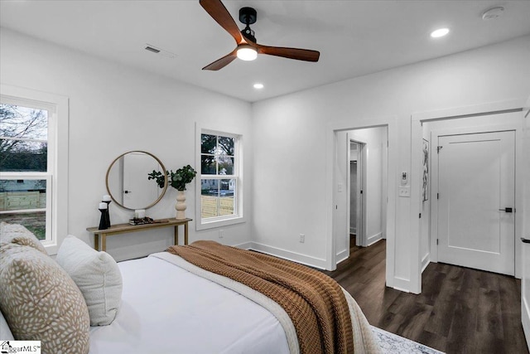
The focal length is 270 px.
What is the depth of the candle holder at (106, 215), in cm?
304.6
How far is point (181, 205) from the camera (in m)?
3.738
